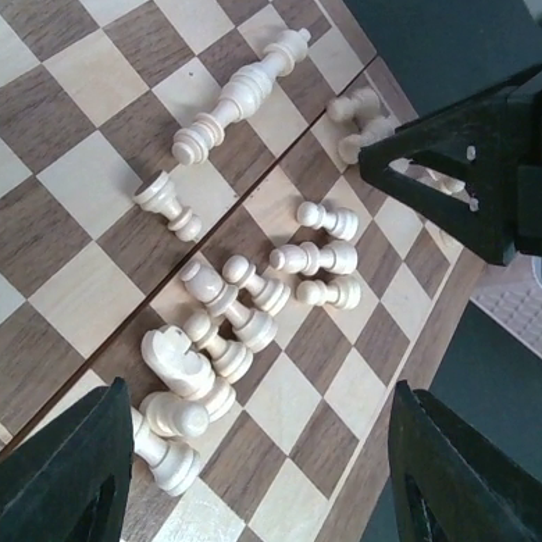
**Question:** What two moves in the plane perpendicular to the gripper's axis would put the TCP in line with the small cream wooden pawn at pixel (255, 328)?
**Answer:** Shift 0.4 centimeters to the left and 5.3 centimeters down.

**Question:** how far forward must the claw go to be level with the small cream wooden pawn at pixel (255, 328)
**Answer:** Something like 10.0 centimeters.

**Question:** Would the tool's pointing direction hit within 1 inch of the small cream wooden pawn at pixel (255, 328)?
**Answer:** no

